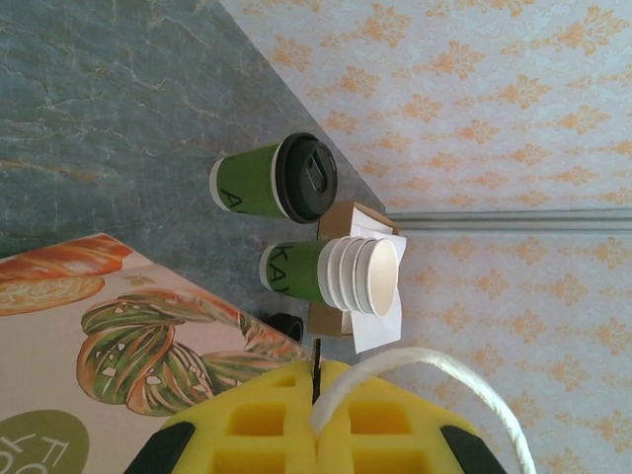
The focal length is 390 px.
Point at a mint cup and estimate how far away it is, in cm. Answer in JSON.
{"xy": [286, 178], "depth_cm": 35.2}
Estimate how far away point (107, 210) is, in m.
0.325
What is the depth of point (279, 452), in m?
0.058
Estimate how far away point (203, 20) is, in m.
0.408
